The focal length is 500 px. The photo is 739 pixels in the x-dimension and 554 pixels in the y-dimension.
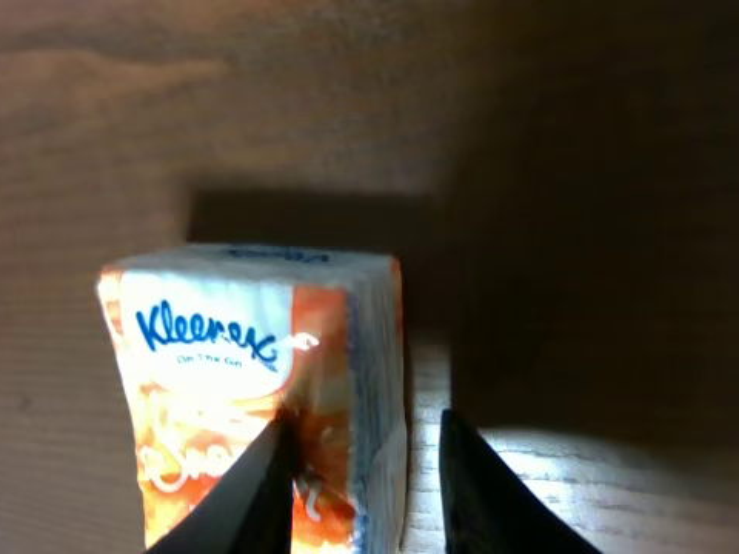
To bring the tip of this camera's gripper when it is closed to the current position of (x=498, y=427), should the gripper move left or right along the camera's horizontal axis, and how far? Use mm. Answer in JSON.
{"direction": "right", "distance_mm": 29}

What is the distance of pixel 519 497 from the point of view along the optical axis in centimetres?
6.4

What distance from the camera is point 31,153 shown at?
0.123 m

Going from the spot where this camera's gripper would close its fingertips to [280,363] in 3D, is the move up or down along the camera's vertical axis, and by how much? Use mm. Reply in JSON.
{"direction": "up", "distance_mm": 20}

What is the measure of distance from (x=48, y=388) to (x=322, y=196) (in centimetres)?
10.8

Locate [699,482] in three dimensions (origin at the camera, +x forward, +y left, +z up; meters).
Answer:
(0.090, -0.058, -0.036)

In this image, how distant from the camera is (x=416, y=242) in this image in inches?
3.77

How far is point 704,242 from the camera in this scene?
3.16 inches

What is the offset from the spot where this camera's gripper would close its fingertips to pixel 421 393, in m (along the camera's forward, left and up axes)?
(0.009, -0.014, 0.010)

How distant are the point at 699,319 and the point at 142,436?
10.4 cm

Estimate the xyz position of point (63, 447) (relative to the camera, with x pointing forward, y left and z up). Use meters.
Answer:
(0.149, 0.093, -0.052)

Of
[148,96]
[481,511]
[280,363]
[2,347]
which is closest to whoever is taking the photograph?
[481,511]

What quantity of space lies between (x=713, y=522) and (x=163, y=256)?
0.378 ft

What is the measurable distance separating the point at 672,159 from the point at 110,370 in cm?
13.7

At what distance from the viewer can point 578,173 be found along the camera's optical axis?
84 millimetres

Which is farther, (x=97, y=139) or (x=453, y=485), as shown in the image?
(x=97, y=139)

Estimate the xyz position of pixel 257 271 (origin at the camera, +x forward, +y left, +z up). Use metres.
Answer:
(0.088, 0.020, 0.001)

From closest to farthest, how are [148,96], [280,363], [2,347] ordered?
[280,363]
[148,96]
[2,347]

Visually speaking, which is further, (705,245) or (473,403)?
(473,403)

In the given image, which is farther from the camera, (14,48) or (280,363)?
(14,48)

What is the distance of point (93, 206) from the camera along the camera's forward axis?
4.73 inches

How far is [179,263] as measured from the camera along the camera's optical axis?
0.095m

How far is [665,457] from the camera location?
0.297 feet

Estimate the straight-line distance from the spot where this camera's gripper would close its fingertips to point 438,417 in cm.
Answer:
2.0

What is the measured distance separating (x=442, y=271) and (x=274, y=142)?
0.042 meters

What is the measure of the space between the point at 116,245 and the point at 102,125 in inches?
1.12

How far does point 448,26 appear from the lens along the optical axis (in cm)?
8.4
